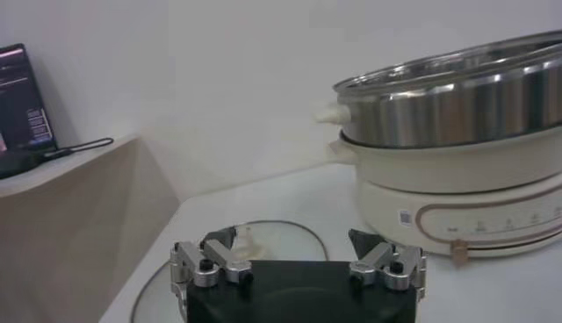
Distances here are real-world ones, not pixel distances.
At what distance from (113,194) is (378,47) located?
793 millimetres

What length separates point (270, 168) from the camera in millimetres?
774

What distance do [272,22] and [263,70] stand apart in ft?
0.361

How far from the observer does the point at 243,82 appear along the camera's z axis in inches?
27.95

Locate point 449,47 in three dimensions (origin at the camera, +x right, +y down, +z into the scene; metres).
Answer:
(0.398, -0.274, 0.683)

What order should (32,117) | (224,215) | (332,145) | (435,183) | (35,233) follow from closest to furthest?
(435,183) < (332,145) < (224,215) < (32,117) < (35,233)

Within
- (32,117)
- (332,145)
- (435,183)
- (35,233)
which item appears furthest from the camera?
(35,233)

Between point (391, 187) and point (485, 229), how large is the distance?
10.7 cm

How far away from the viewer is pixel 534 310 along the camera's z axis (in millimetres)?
276

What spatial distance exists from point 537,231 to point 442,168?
0.122 m

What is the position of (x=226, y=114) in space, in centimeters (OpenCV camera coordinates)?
(-14.1, -12.2, 73.3)

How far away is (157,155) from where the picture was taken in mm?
765

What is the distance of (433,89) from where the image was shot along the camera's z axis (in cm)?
28.6

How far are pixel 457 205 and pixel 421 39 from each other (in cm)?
51.7

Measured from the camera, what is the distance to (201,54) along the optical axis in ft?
2.271

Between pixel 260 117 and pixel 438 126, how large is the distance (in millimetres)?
497

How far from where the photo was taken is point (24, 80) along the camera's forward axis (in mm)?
684

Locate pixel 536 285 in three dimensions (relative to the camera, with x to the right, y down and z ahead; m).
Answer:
(0.265, 0.128, 0.298)

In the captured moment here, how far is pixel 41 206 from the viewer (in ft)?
2.630

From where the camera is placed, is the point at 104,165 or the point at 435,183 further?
the point at 104,165

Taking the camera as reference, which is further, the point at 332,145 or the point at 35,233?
the point at 35,233

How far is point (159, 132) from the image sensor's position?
74.7 cm

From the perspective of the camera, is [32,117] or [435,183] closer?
[435,183]
